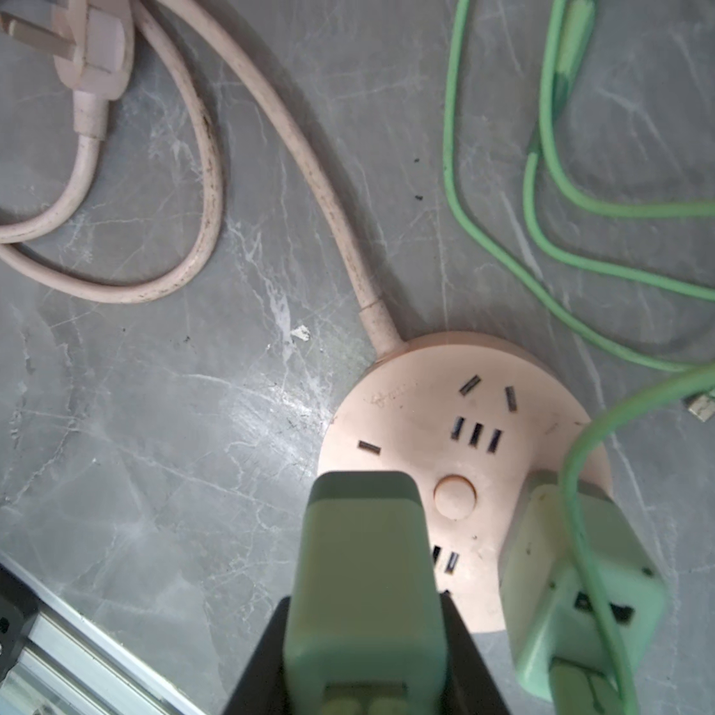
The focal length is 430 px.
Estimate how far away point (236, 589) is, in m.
0.211
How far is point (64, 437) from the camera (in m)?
0.214
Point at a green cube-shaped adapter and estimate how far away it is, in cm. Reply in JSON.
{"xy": [359, 565], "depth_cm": 7.9}
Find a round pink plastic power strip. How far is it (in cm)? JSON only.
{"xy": [458, 425], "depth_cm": 14.5}
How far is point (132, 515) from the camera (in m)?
0.215
